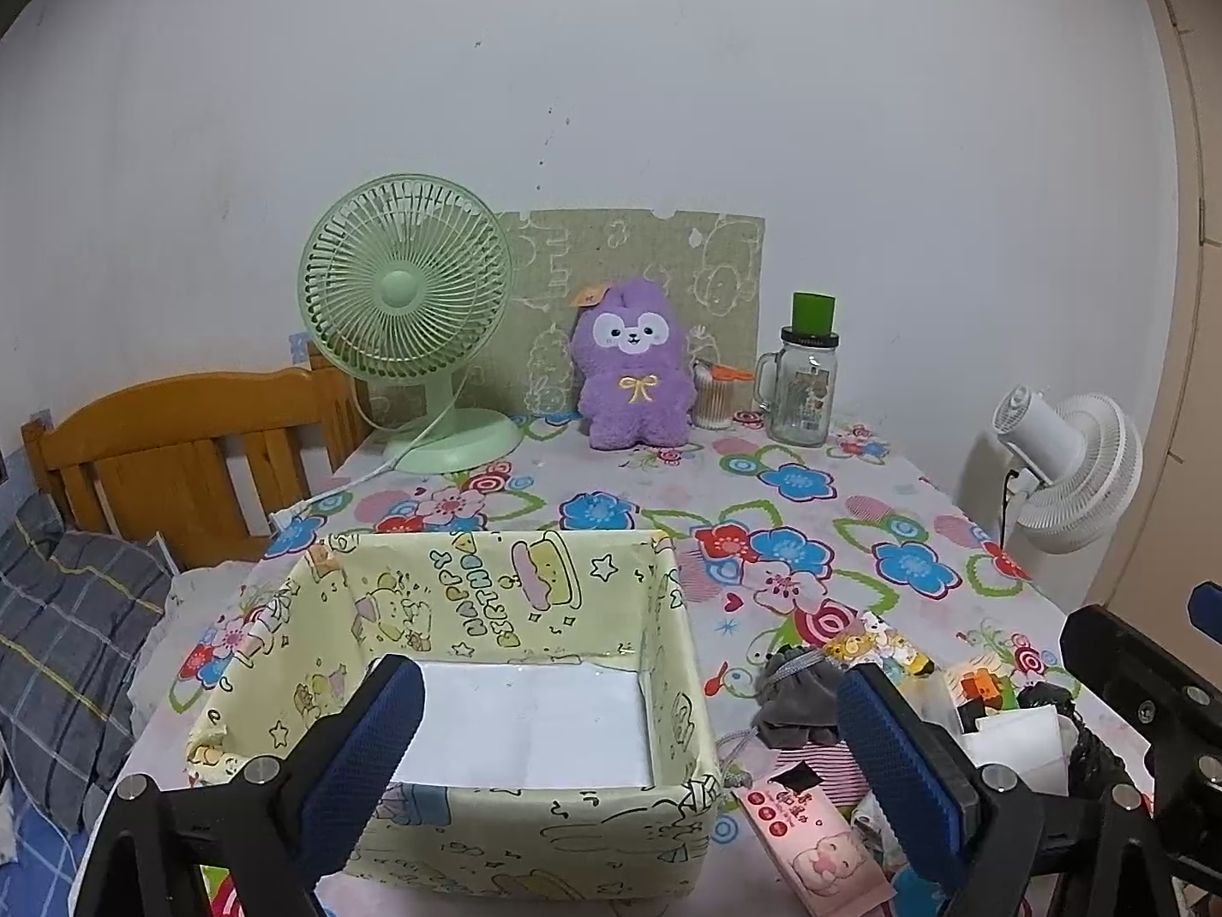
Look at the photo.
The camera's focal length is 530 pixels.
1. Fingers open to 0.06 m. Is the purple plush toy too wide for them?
yes
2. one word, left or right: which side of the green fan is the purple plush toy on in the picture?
right
